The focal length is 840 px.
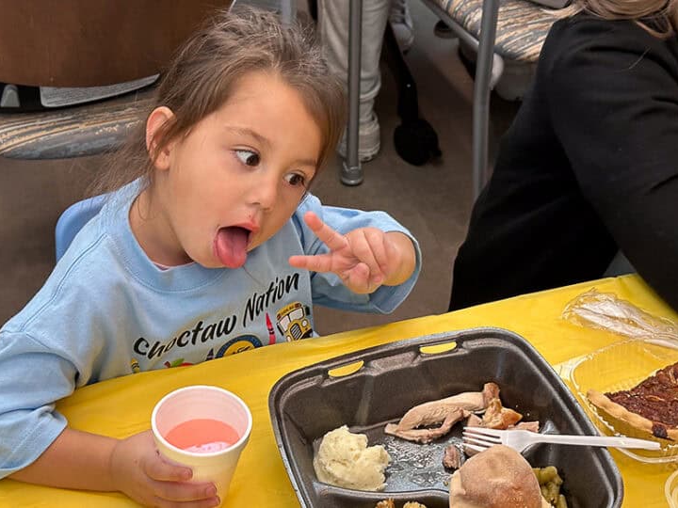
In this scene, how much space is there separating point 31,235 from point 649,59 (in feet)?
5.84

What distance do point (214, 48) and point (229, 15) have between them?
4.4 inches

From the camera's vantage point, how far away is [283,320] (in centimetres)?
107

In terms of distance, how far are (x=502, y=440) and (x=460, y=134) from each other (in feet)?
7.26

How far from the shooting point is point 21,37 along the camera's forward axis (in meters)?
1.32

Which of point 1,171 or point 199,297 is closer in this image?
point 199,297

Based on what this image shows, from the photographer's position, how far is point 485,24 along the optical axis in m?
2.02

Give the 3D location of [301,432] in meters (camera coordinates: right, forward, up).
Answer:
(-0.04, 0.84, -0.18)

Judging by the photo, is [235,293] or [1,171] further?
[1,171]

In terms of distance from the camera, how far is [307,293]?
109 centimetres

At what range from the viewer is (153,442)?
2.51ft

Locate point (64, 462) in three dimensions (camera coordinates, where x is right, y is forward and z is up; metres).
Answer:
(-0.25, 0.78, -0.19)

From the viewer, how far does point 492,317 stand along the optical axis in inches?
40.0

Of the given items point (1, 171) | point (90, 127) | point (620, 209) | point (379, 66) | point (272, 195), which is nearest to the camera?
point (272, 195)

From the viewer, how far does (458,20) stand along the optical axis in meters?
2.15

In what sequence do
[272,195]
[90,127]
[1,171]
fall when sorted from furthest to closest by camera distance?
[1,171] → [90,127] → [272,195]

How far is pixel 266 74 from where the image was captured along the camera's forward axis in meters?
0.90

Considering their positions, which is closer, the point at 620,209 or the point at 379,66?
the point at 620,209

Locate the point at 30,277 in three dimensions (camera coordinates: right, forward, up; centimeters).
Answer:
(-80, 219, -6)

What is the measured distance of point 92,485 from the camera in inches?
30.8

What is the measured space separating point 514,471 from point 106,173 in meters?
0.63

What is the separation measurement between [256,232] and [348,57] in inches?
63.1

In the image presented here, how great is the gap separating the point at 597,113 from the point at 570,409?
0.44m
